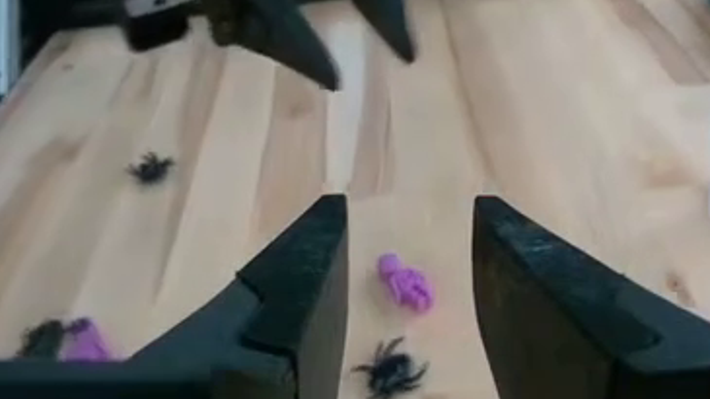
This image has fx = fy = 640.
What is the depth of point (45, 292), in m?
0.341
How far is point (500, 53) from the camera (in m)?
0.489
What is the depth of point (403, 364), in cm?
28.0
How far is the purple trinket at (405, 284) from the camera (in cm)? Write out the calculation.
Real size: about 3.7 cm
Edge pixels: (378, 257), (429, 308)
Apparent size = sqrt((429 - 378)^2 + (308 - 257)^2) = 72 px
Distance = focal length * real size / apparent size = 640 * 3.7 / 72 = 32.9 cm
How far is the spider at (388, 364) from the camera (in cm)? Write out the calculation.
Real size: about 2.5 cm
Edge pixels: (377, 344), (403, 392)
Apparent size = sqrt((403 - 377)^2 + (392 - 344)^2) = 55 px
Distance = focal length * real size / apparent size = 640 * 2.5 / 55 = 29.1 cm
